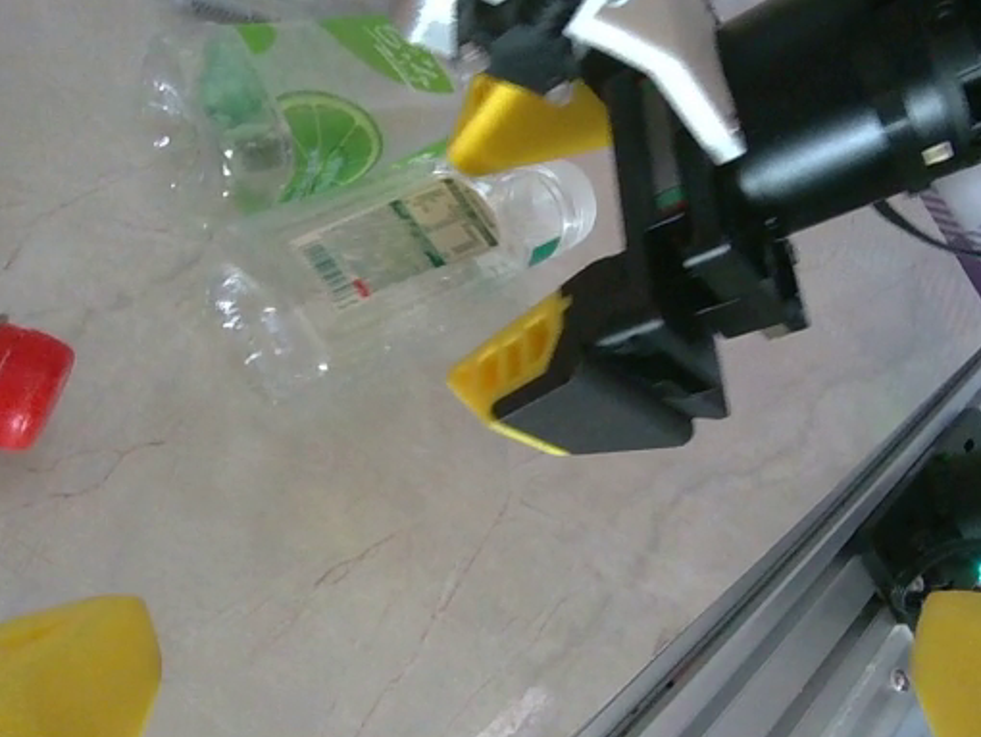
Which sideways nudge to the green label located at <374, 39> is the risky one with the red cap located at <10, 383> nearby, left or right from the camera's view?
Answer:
Left.
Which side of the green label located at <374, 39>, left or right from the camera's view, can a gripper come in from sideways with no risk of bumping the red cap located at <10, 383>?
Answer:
Right.
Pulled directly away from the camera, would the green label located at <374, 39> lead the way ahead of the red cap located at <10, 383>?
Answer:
Yes.
